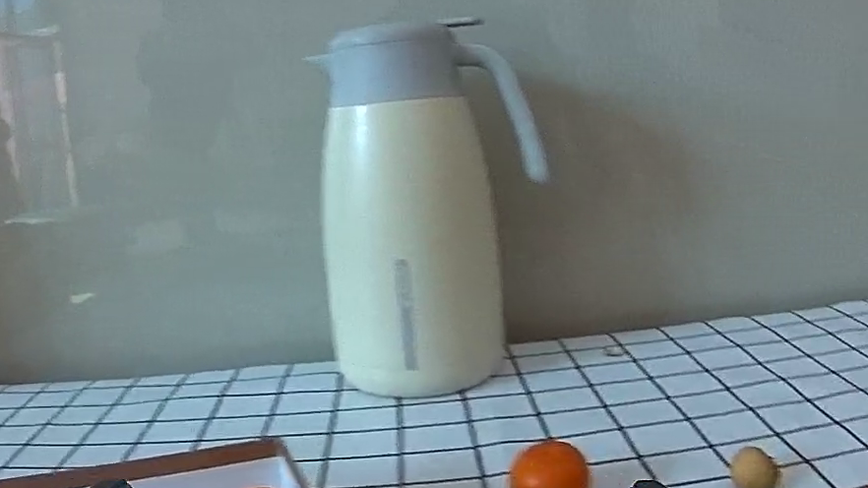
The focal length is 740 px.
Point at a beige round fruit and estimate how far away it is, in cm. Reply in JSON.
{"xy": [756, 474], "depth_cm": 34.4}
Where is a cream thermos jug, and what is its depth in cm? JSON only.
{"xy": [406, 191], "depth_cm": 51.7}
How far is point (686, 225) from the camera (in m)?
0.65
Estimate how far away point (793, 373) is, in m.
0.50
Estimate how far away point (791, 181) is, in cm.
63.6
